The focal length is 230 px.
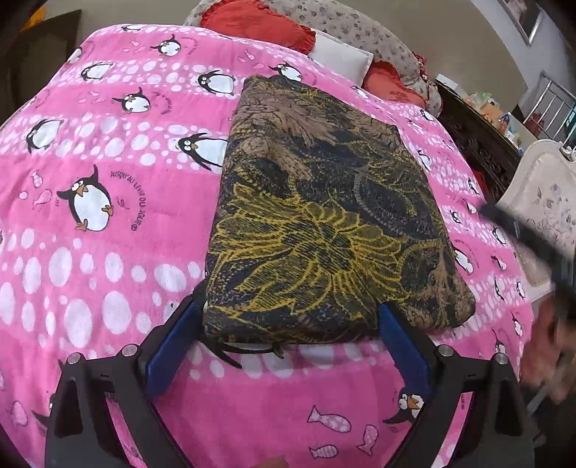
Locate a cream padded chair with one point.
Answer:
[544, 213]

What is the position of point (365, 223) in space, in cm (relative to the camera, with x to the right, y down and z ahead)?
(4.7, -0.6, 13.4)

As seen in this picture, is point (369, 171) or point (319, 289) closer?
point (319, 289)

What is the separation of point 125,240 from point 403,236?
0.574 feet

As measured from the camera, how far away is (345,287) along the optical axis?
103mm

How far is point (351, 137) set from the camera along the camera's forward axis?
0.20m

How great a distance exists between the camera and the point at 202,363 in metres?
0.09

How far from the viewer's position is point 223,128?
0.656 feet

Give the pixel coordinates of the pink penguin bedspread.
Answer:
[86, 250]

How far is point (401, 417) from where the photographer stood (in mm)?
89

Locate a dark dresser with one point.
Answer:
(474, 139)

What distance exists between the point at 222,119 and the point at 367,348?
23.8 cm

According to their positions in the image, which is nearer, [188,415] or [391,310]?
[188,415]

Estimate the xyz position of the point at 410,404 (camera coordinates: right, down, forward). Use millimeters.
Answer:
(75, 104, 94)

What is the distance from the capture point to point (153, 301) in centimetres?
9.6

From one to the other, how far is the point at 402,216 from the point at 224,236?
0.406 ft

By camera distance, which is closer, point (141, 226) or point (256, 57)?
point (141, 226)

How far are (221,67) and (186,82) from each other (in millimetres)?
57

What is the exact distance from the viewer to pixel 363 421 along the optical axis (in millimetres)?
86

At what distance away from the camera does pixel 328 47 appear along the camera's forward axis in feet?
2.08
